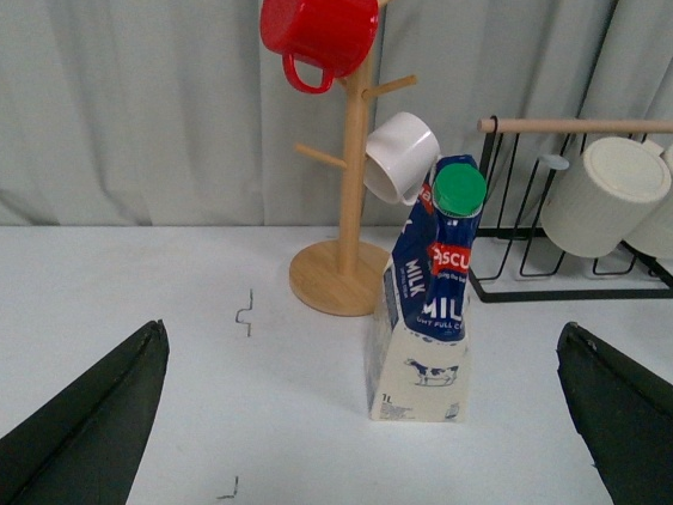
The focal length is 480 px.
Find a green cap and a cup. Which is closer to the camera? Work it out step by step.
Green cap: pixel (460, 184), depth ≈ 27.7 cm
Cup: pixel (319, 19), depth ≈ 34.0 cm
Depths: 27.7 < 34.0
Closer to the camera: green cap
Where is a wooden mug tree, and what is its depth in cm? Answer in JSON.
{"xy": [336, 274], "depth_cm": 51.7}
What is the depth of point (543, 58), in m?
0.492
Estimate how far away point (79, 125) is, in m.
0.510
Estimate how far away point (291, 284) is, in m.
0.512
